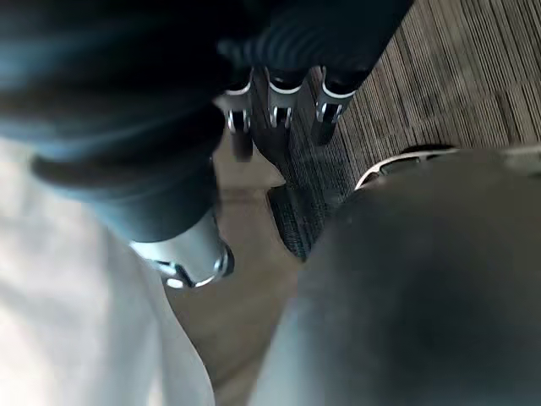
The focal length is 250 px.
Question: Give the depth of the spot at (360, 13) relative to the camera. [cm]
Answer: Looks like 6.2 cm.

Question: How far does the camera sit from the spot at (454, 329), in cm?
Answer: It's about 7.6 cm away.

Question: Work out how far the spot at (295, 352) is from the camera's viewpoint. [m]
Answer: Around 0.091 m.

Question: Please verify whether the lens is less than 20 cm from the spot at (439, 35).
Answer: nope

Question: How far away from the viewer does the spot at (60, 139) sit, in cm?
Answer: Close to 5.4 cm.

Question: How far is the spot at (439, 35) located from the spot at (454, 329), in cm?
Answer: Straight line: 61.2 cm.

